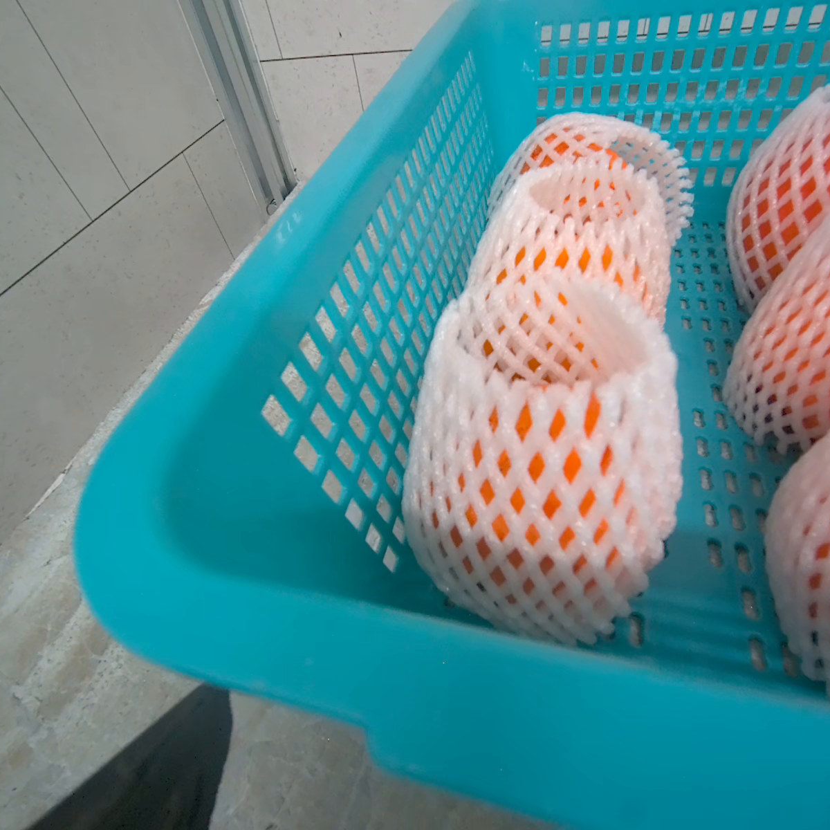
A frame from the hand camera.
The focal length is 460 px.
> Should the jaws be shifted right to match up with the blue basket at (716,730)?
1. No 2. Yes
2.
